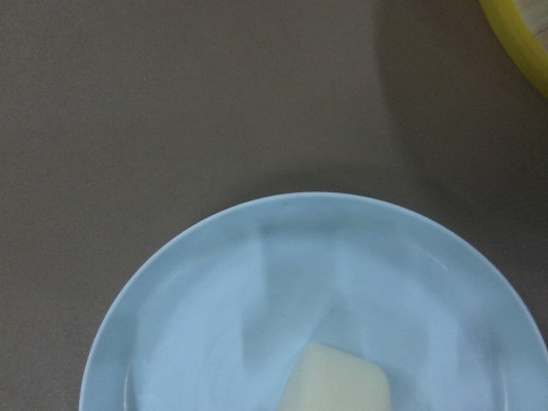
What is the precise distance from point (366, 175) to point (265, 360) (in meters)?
0.09

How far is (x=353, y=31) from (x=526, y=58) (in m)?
0.07

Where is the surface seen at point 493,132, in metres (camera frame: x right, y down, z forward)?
(0.093, -0.032, 0.168)

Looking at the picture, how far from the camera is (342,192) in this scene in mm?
170

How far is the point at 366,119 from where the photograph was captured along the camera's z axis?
0.555 ft

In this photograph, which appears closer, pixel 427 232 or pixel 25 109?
pixel 427 232

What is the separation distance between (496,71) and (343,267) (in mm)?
105

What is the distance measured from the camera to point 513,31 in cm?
15.7

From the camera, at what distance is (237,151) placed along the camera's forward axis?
0.17 meters

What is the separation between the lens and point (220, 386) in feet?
0.56

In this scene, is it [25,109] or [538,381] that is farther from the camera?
[25,109]

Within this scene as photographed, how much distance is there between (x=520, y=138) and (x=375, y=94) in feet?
0.21

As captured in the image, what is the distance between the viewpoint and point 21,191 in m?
0.17

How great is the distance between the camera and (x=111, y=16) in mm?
170

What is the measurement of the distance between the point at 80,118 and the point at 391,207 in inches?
5.33

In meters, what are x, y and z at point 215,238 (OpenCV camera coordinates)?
(-0.023, 0.012, 0.158)

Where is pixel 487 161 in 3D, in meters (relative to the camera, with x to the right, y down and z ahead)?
(0.091, -0.019, 0.168)

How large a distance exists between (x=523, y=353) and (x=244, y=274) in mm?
114

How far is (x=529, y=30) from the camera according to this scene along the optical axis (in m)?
0.15

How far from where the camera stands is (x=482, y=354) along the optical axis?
164mm
